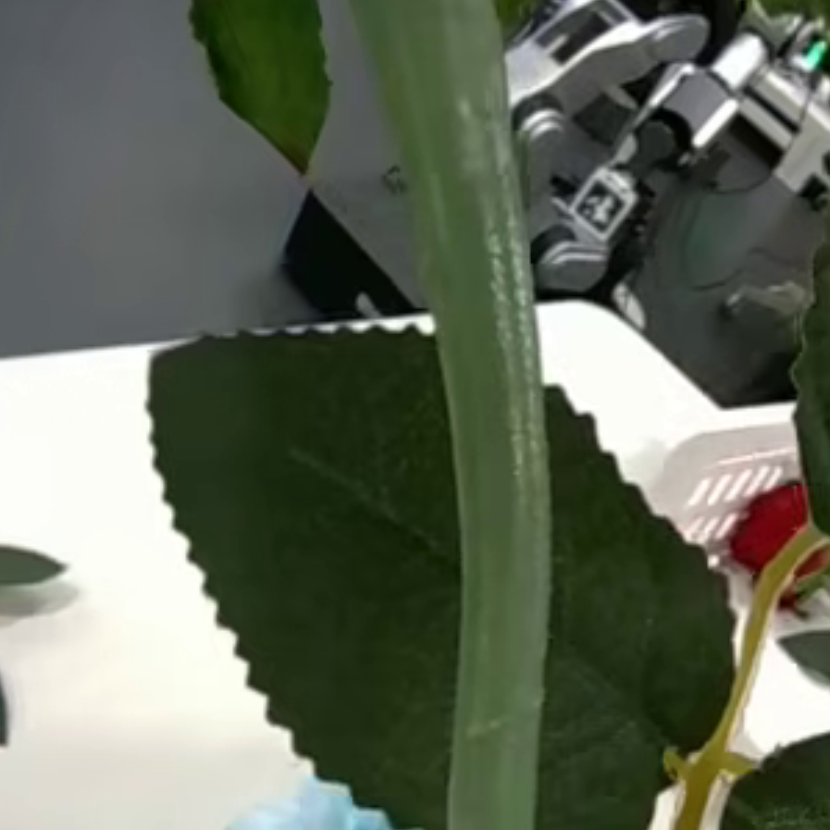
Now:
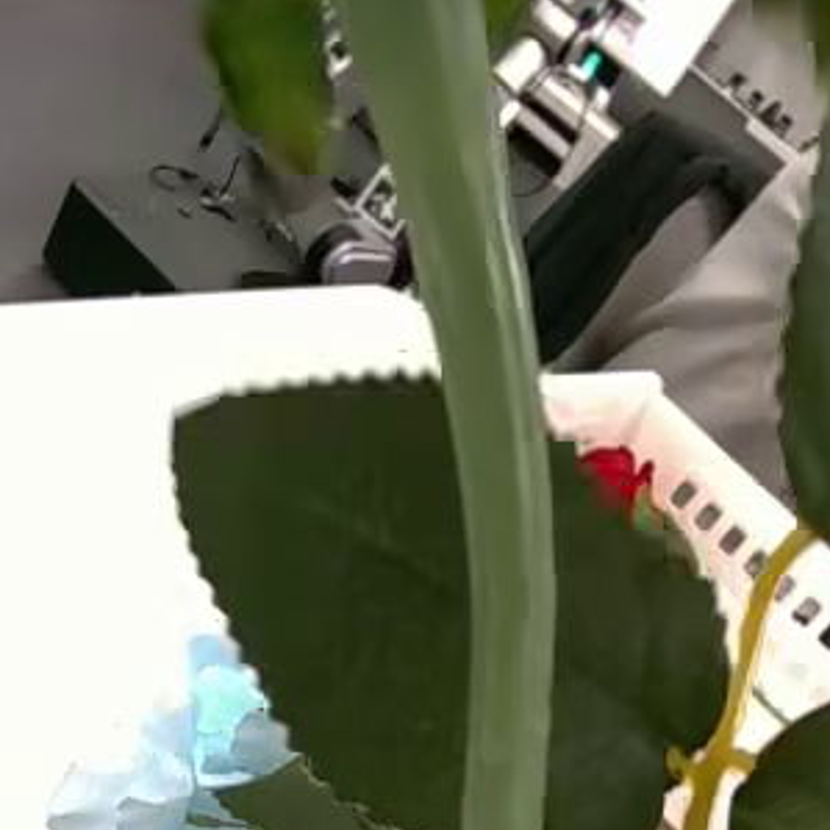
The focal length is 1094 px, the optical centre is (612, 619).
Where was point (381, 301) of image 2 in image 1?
[581, 318]
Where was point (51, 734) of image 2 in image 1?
[226, 774]
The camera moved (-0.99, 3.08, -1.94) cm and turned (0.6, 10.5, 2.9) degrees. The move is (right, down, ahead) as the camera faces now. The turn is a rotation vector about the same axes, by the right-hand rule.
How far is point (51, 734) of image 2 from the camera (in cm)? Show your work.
In image 1: (226, 774)
Lens distortion: small
With the camera's turn undone = (226, 774) rotated by (-0.6, -10.5, -2.9) degrees = (-9, 826)
Parallax in y = 826 − 734 = 92 px
Pixels from centre = 826 − 619 = 207 px
Depth = (focal length × move down − pixels from centre × move ahead) ÷ parallax = (1094 × 3.08 − 207 × (-1.94)) ÷ 92 = (3369.52 − (-401.58)) ÷ 92 = 3771.1 ÷ 92 = 41.0 cm
